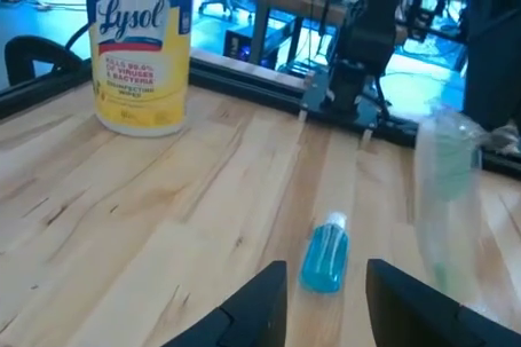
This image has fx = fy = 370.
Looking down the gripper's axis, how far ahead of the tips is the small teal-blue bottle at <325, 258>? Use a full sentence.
Only counting the approach direction, the small teal-blue bottle at <325, 258> is forward of the fingertip plane by 19.2 cm.
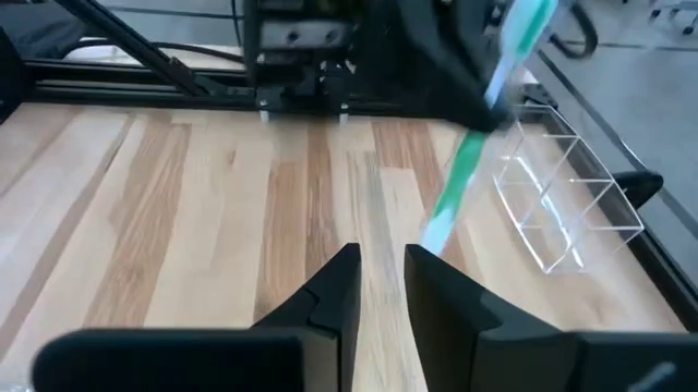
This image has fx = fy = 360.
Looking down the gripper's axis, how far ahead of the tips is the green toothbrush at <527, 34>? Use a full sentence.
Only counting the approach direction, the green toothbrush at <527, 34> is forward of the fingertip plane by 5.0 cm.
